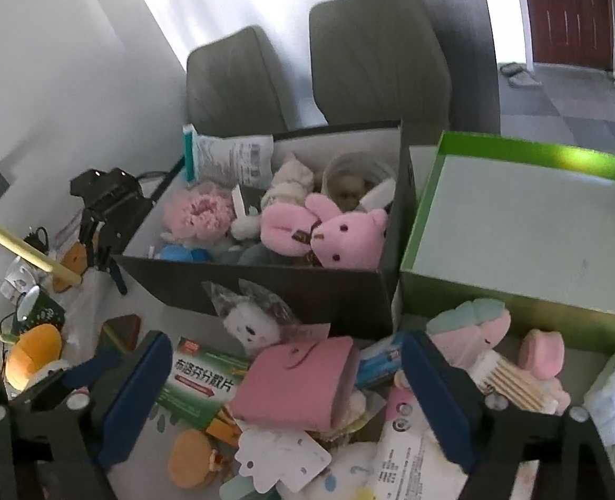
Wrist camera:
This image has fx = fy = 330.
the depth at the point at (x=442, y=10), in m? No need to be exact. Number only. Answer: 0.78
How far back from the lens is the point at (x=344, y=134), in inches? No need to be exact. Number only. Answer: 14
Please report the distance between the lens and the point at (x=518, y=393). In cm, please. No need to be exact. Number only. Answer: 16
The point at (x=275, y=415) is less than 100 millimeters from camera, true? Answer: No.
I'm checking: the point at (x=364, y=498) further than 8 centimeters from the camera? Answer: Yes.
